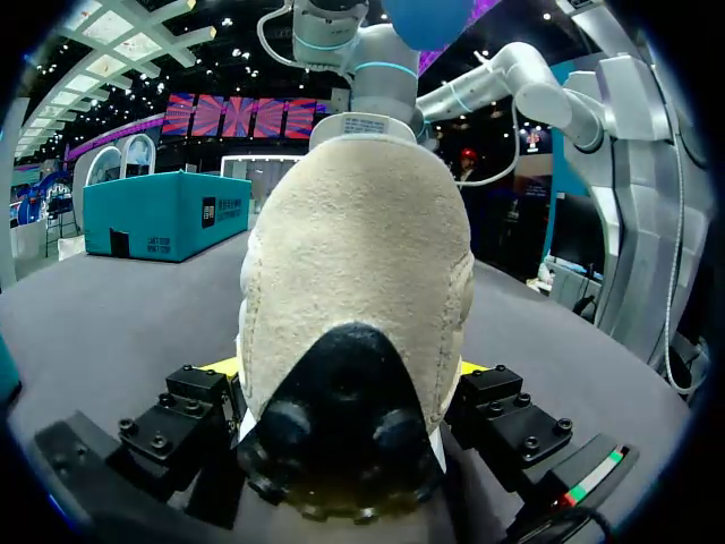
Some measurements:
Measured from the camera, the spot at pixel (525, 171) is 3.5 m away.
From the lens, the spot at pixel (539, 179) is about 3.2 m away.
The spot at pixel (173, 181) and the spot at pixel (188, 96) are 6.7 m apart.
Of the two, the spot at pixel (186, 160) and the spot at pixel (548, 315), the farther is the spot at pixel (186, 160).
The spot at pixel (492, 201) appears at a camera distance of 4.3 m.
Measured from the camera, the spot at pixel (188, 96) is 3.7 m away.
